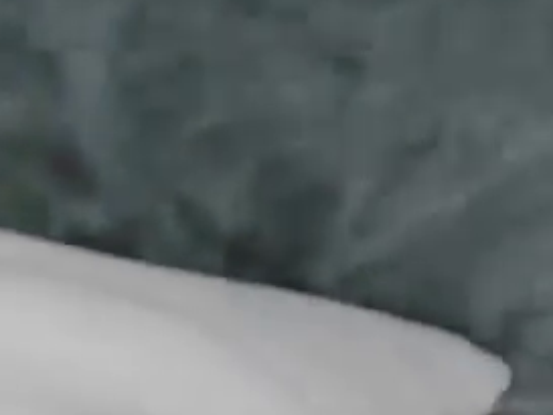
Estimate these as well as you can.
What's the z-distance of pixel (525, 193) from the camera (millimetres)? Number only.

88

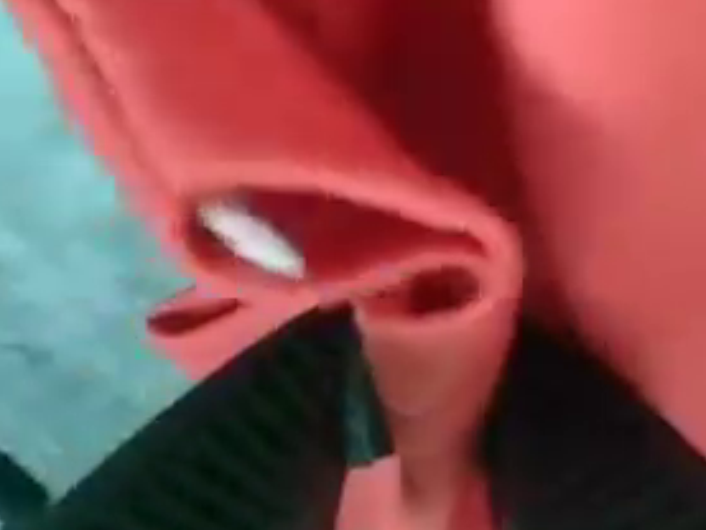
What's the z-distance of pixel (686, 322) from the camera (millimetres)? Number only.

115

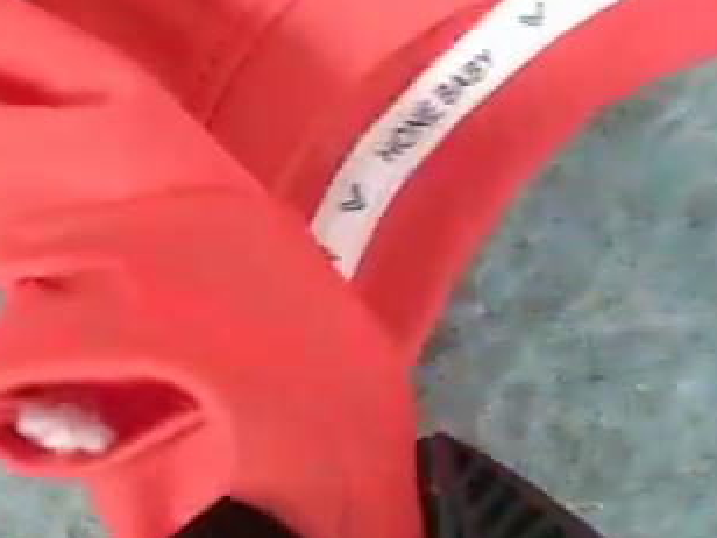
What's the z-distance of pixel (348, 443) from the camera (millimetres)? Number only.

125

